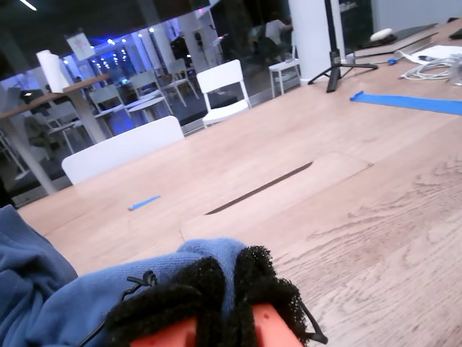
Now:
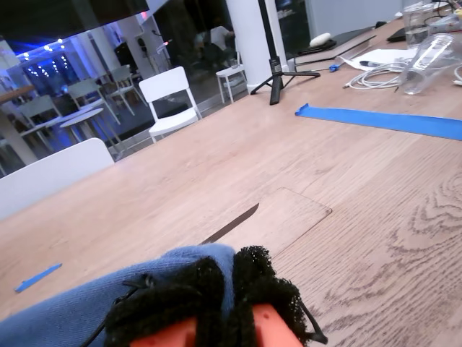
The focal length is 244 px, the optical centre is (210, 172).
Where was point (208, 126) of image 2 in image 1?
[264, 110]
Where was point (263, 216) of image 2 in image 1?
[317, 168]
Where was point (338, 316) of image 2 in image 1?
[369, 218]
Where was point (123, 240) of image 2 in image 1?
[201, 184]
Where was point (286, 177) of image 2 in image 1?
[338, 144]
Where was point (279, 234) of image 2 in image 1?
[329, 178]
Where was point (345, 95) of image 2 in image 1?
[399, 85]
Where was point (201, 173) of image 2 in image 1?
[262, 143]
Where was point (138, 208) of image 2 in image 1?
[210, 166]
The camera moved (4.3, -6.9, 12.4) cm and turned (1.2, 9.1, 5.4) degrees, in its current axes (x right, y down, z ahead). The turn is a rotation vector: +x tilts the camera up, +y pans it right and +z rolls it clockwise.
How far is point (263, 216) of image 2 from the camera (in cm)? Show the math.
Match in image 1: (317, 168)
Lens distortion: small
With the camera's turn undone = (317, 168) rotated by (-1.2, -9.1, -5.4) degrees = (273, 165)
Shift in y = 165 - 216 = -51 px
Pixels from centre = 165 - 172 = -7 px
Depth = (focal length · move down - pixels from centre · move ahead) / shift = (244 · (-6.9) - (-7) · 12.4) / (-51) = (-1683.6 - (-86.8)) / (-51) = -1596.8 / (-51) = 31.3 cm
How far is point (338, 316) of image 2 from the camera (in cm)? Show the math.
Match in image 1: (369, 218)
Lens distortion: small
With the camera's turn undone = (369, 218) rotated by (-1.2, -9.1, -5.4) degrees = (322, 207)
Shift in y = 207 - 316 = -109 px
Pixels from centre = 207 - 172 = 35 px
Depth = (focal length · move down - pixels from centre · move ahead) / shift = (244 · (-6.9) - 35 · 12.4) / (-109) = (-1683.6 - 434) / (-109) = -2117.6 / (-109) = 19.4 cm
